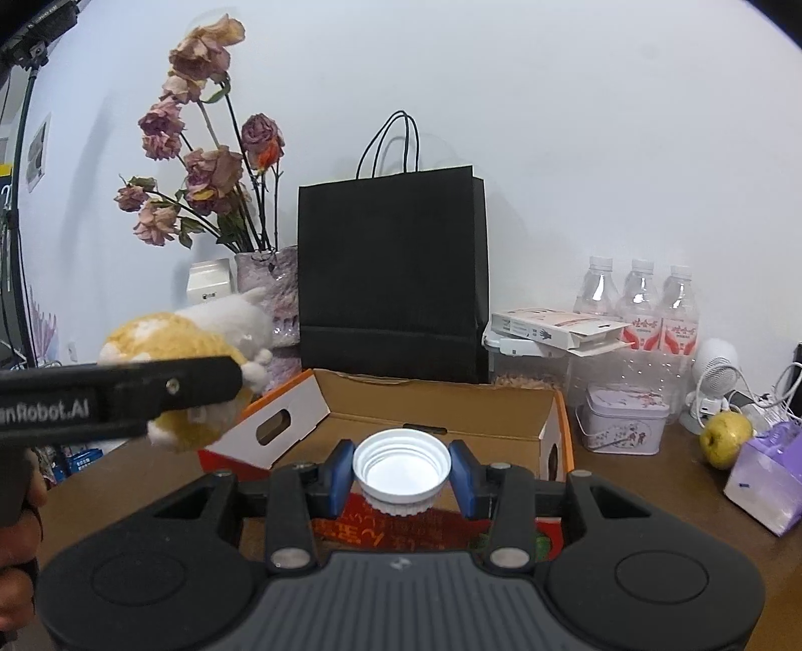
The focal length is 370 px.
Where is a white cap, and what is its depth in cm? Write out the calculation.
Position in the image: (401, 463)
Edge pixels: (353, 459), (445, 482)
Size in the image = sqrt((445 - 353)**2 + (482 - 459)**2) = 95 px
True size ~ 3.2 cm
Depth = focal length * true size / size in the image = 370 * 3.2 / 95 = 12.5 cm
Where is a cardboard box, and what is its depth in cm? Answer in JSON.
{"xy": [425, 405], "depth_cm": 47.0}
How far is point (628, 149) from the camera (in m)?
0.390
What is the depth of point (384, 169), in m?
0.523
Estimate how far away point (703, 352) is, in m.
0.395
